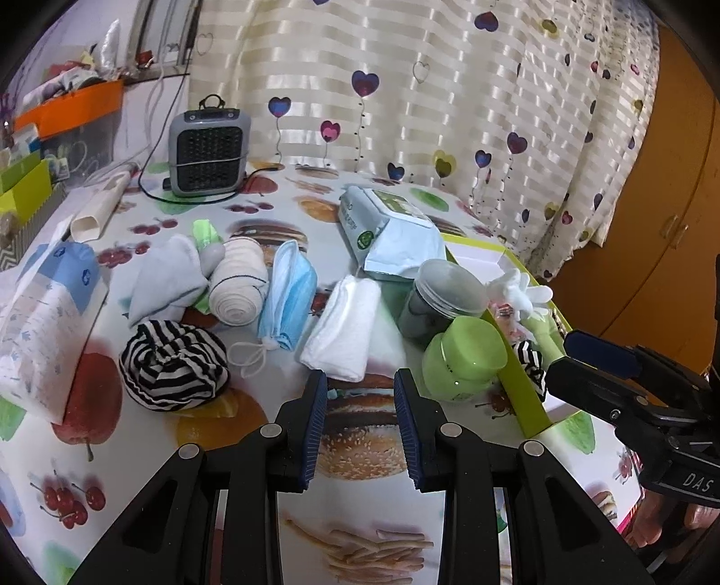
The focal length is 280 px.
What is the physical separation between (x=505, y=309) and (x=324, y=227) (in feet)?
0.801

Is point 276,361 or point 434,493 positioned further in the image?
point 276,361

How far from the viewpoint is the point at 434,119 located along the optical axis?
0.531 meters

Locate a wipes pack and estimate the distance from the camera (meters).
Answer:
(391, 229), 0.268 meters

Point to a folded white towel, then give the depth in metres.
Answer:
(344,330), 0.215 metres

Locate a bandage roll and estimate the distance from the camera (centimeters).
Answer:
[238, 288], 18.8 centimeters

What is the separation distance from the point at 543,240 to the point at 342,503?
108.7 cm

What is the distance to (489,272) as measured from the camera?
394 millimetres

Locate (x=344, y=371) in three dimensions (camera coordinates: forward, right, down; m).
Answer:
(0.193, -0.010, 0.046)

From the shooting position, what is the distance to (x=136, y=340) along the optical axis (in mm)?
153

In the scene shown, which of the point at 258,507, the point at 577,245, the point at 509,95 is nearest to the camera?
the point at 258,507

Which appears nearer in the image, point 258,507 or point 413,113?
point 258,507

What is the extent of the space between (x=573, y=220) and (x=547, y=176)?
20.3 centimetres

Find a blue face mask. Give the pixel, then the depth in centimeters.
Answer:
(288, 296), 21.1 centimeters

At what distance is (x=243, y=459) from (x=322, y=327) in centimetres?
14.9

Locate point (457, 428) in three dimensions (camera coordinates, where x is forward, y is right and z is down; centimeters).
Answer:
(7.6, 3.1, 3.8)

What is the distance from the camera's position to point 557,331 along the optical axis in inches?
10.62

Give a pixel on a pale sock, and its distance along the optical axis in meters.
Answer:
[166, 279], 0.168 meters

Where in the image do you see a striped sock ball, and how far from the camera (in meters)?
(173,365), 0.144 meters

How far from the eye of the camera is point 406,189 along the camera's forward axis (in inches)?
22.55

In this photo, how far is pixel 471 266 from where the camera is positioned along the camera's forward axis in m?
0.388

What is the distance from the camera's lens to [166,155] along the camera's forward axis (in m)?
0.450

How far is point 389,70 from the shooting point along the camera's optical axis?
1.421 ft
